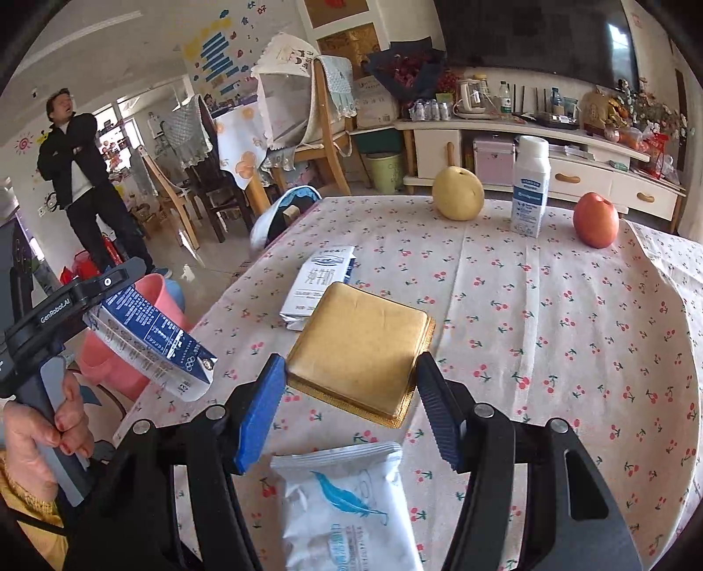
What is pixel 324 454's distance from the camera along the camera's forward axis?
168 mm

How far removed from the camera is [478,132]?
3.641 ft

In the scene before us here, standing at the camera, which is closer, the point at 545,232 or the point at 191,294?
the point at 545,232

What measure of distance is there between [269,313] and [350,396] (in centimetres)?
23.0

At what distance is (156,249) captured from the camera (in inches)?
83.26

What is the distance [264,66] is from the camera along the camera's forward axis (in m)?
0.86

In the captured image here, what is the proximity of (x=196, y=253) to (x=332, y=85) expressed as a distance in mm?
1414

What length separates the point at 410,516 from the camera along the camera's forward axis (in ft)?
0.43

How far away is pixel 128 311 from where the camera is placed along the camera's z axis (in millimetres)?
158

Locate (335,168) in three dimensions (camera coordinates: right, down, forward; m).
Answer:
(-0.096, -0.654, 1.348)

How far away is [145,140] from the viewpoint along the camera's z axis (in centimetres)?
331.1

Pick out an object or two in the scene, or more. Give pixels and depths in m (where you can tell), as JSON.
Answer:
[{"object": "cherry-print tablecloth", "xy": [549, 334], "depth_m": 0.204}, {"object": "held carton", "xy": [153, 347], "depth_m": 0.169}, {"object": "white bottle", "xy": [529, 189], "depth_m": 0.275}, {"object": "yellow pear", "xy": [457, 193], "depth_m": 0.341}, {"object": "blue feather", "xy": [346, 501], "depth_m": 0.132}, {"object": "person", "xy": [83, 176]}]

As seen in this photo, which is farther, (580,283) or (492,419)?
(580,283)

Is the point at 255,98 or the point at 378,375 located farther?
the point at 255,98

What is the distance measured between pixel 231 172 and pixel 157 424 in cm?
129.2

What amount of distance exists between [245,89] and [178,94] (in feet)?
12.56

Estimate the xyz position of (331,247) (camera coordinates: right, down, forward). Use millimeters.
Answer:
(-30, -59, 362)

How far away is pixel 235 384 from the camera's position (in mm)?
244
